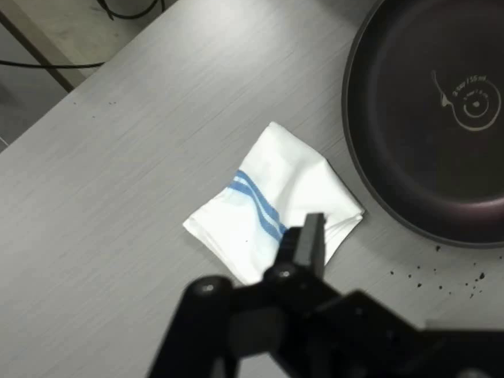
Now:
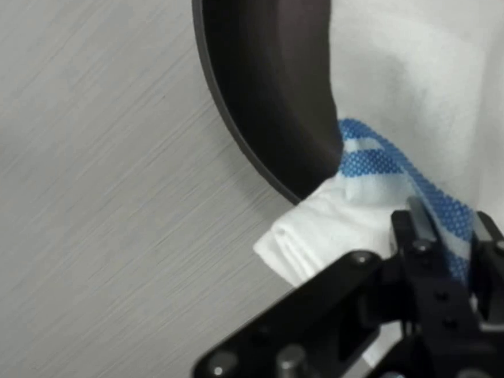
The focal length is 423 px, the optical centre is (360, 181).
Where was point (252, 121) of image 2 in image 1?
[370, 164]
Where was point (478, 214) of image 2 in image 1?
moved
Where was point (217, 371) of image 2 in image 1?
on the gripper
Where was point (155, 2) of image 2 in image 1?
[299, 86]
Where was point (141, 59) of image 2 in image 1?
[284, 122]
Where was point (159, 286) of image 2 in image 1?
hidden
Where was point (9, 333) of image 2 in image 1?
[139, 337]
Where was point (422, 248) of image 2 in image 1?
on the gripper
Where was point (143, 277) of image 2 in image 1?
hidden
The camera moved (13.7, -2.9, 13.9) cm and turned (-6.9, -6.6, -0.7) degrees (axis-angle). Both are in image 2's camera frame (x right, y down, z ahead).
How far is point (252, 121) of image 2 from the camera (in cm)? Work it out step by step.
Match in image 1: (370, 164)
Lens distortion: small
Without the rotation = (370, 164) rotated by (6.9, 6.6, 0.7) degrees = (420, 112)
Disparity in x = 420 - 252 = 168 px
Pixels from centre = 420 - 360 = 60 px
Depth = (focal length * move right - pixels from centre * move ahead) / disparity = (423 * 13.7 - 60 * 13.9) / 168 = (5795.1 - 834) / 168 = 4961.1 / 168 = 29.5 cm
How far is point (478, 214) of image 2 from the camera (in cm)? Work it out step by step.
Match in image 1: it moved, so can't triangulate
Depth ~ 15.8 cm
